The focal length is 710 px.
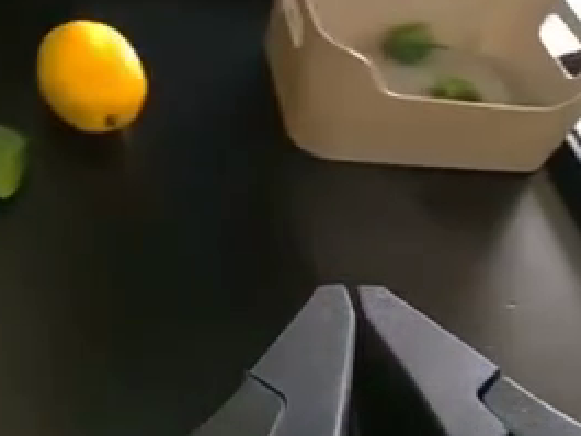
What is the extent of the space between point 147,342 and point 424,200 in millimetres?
189

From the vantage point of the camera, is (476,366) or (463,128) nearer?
(476,366)

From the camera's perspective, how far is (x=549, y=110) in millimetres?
409

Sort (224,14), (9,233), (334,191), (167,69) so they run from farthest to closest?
(224,14)
(167,69)
(334,191)
(9,233)

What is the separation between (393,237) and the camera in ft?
1.277

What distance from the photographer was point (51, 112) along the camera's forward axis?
1.256 ft

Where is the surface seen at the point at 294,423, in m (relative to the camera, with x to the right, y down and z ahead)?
(0.000, 0.018, 0.064)

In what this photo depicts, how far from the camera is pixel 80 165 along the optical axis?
364 mm

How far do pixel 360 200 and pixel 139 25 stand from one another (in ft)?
0.616

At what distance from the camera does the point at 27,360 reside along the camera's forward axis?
287 millimetres

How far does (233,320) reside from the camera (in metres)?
0.326

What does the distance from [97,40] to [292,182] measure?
0.419 feet

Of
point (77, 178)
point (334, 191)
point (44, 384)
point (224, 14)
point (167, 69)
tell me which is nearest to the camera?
point (44, 384)

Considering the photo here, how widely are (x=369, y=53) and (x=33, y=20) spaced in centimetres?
22.2

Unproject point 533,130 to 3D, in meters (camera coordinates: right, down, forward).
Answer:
(0.145, -0.053, 0.422)

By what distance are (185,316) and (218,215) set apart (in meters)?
0.065

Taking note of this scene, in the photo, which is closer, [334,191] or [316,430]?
[316,430]

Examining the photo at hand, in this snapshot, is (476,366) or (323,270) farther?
(323,270)

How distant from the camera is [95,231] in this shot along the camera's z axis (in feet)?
1.113

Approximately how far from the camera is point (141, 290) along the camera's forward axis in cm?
32.3

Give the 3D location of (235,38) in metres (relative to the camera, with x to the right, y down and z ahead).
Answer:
(-0.037, -0.122, 0.477)

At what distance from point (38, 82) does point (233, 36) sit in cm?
14.0

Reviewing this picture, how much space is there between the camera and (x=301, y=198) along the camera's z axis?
15.39 inches
